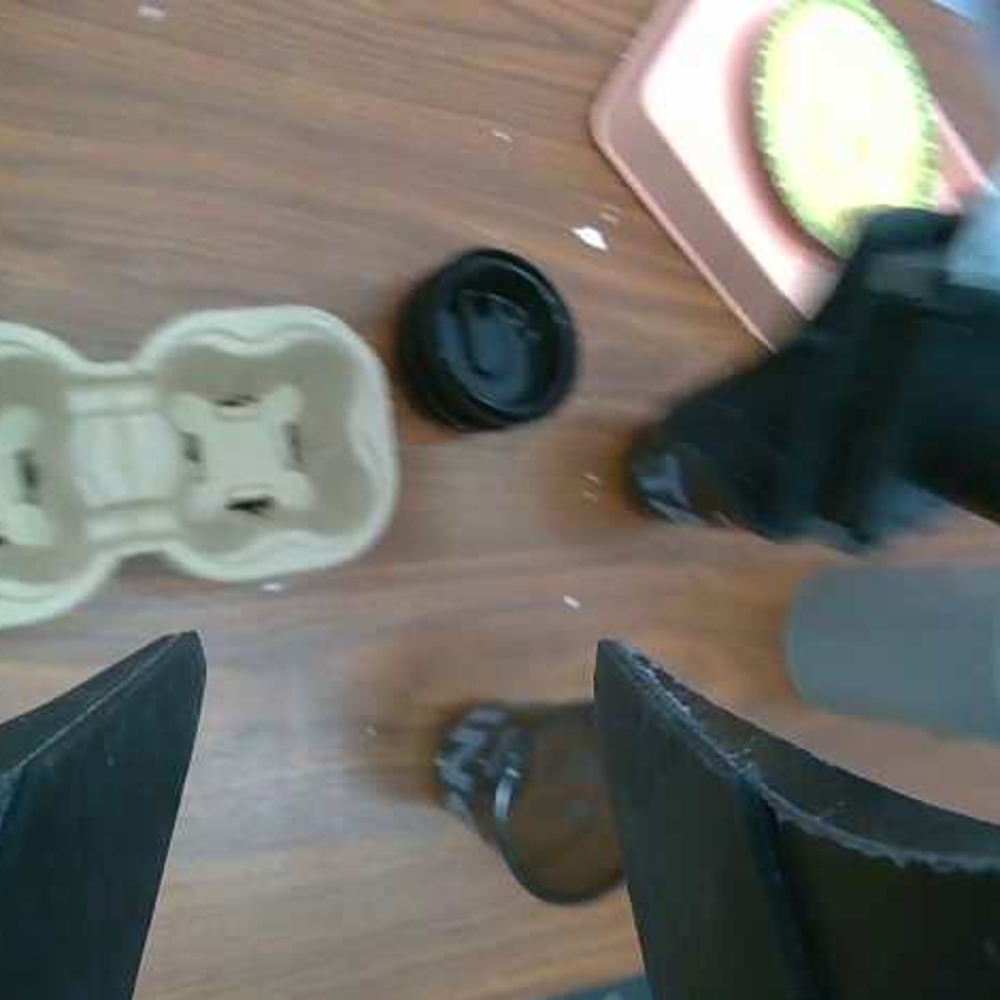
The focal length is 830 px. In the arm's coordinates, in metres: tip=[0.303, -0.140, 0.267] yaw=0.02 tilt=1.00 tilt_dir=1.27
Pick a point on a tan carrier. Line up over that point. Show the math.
Tan carrier: pixel (67, 469)
Going straight down, the gripper lands at: (167, 612)
Offset right in the picture: about -0.047 m
Offset up in the picture: about 0.054 m
Picture right, in the arm's axes = (cos(yaw), sin(yaw)) = (cos(0.02), sin(0.02)) = (1.000, 0.020)
Picture up, in the arm's axes = (-sin(yaw), cos(yaw)) = (-0.020, 1.000)
Move = offset right * picture right + offset up * picture up = -0.047 * (1.000, 0.020) + 0.054 * (-0.020, 1.000) = (-0.048, 0.053) m
Target = tip + move = (0.303, -0.140) + (-0.048, 0.053) = (0.255, -0.087) m
Length of the move = sqrt((-0.048)^2 + 0.053^2) = 0.072 m
Lined up before the move (within 0.02 m)? 0.072 >= 0.02, so no
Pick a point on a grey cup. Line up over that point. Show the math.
Grey cup: pixel (918, 650)
Going straight down, the gripper lands at: (167, 612)
Offset right in the picture: about 0.401 m
Offset up in the picture: about -0.025 m
Picture right, in the arm's axes = (cos(yaw), sin(yaw)) = (cos(0.02), sin(0.02)) = (1.000, 0.020)
Picture up, in the arm's axes = (-sin(yaw), cos(yaw)) = (-0.020, 1.000)
Move = offset right * picture right + offset up * picture up = 0.401 * (1.000, 0.020) + (-0.025) * (-0.020, 1.000) = (0.402, -0.017) m
Target = tip + move = (0.303, -0.140) + (0.402, -0.017) = (0.705, -0.157) m
Length of the move = sqrt(0.402^2 + (-0.017)^2) = 0.402 m
Lined up before the move (within 0.02 m)? 0.402 >= 0.02, so no
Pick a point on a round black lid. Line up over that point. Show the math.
Round black lid: pixel (488, 369)
Going straight down, the gripper lands at: (167, 612)
Offset right in the picture: about 0.150 m
Offset up in the picture: about 0.123 m
Picture right, in the arm's axes = (cos(yaw), sin(yaw)) = (cos(0.02), sin(0.02)) = (1.000, 0.020)
Picture up, in the arm's axes = (-sin(yaw), cos(yaw)) = (-0.020, 1.000)
Move = offset right * picture right + offset up * picture up = 0.150 * (1.000, 0.020) + 0.123 * (-0.020, 1.000) = (0.148, 0.126) m
Target = tip + move = (0.303, -0.140) + (0.148, 0.126) = (0.451, -0.014) m
Length of the move = sqrt(0.148^2 + 0.126^2) = 0.194 m
Lined up before the move (within 0.02 m)? 0.194 >= 0.02, so no
